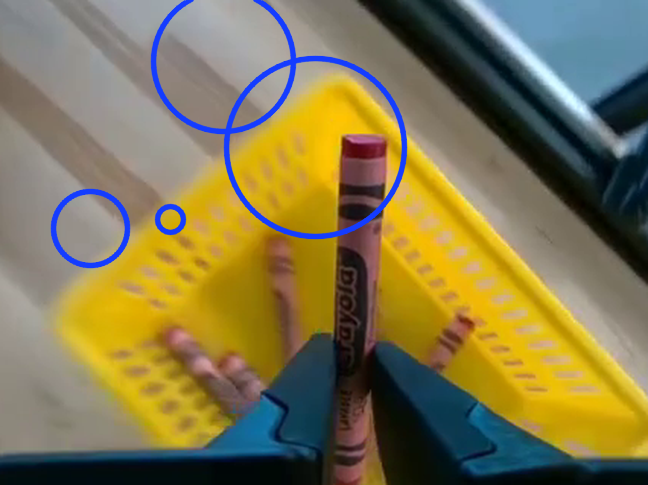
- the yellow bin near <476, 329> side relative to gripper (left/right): Right
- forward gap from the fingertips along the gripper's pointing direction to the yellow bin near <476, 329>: 77 mm
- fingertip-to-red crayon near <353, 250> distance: 30 mm
